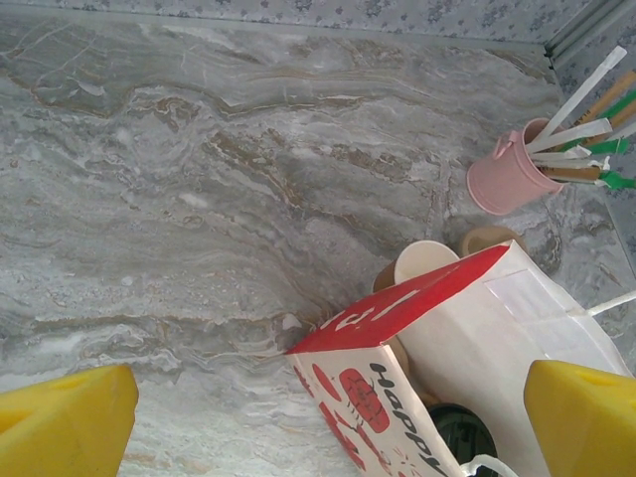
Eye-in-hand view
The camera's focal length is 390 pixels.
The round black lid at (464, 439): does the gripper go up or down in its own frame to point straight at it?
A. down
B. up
A.
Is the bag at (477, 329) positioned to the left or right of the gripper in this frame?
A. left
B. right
B.
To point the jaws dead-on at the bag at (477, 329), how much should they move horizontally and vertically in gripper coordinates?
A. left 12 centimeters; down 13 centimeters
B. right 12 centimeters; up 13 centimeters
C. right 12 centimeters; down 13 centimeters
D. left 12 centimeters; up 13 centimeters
C.
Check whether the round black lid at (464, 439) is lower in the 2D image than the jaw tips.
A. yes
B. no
A.
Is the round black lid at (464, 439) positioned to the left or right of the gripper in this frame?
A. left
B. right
B.
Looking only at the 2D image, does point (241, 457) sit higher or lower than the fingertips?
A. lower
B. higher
A.
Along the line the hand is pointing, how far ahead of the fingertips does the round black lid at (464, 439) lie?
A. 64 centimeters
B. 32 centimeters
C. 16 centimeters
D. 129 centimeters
C.
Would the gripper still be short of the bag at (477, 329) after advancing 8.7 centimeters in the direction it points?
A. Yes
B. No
A.
